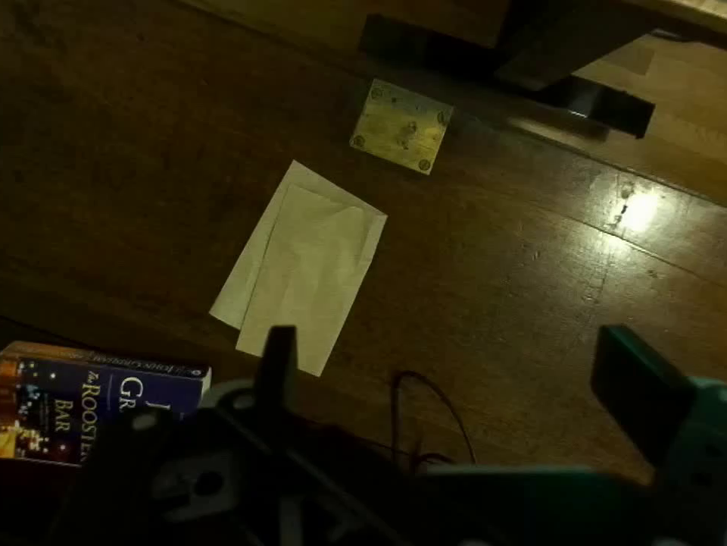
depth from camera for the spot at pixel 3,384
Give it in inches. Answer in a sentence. The distance from the camera to the spot at pixel 3,384 is 19.6 in.
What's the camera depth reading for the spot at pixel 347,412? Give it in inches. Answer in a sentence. Judging by eye, the spot at pixel 347,412 is 21.5 in from the camera.
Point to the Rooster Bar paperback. 58,406
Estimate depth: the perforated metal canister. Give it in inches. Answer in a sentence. This photo doesn't show any perforated metal canister.
